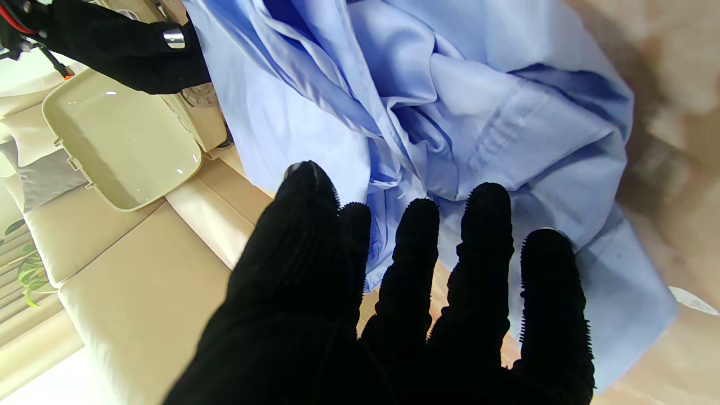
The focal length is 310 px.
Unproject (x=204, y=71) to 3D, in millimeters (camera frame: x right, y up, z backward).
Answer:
(-163, 139, -312)

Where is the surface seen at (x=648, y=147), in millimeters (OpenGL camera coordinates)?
(91, 19, -97)

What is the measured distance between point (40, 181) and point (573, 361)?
2.937 ft

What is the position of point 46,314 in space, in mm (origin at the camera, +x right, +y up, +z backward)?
(-483, -162, -459)

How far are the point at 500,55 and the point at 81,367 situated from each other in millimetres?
611

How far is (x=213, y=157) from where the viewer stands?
0.65 metres

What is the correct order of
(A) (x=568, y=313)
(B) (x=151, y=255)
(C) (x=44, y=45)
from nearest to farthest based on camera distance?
(A) (x=568, y=313), (C) (x=44, y=45), (B) (x=151, y=255)

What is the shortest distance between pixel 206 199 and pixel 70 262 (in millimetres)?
234

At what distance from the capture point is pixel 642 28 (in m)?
0.08

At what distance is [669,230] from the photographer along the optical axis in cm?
10.6

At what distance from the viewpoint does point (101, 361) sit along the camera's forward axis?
42.2 cm

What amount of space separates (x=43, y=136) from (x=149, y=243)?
43.8 cm

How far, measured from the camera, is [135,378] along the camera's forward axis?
41.5cm

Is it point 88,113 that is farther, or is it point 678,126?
point 88,113

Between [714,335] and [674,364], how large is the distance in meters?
0.03

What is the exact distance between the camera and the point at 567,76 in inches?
3.83

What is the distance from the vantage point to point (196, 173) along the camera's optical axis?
0.62 m

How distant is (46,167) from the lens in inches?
25.01

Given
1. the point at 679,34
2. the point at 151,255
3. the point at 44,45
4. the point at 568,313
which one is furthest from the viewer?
the point at 151,255

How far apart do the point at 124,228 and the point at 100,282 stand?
0.350ft

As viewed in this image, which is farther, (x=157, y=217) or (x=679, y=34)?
(x=157, y=217)

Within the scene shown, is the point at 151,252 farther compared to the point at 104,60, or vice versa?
the point at 151,252

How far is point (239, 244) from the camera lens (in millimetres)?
528
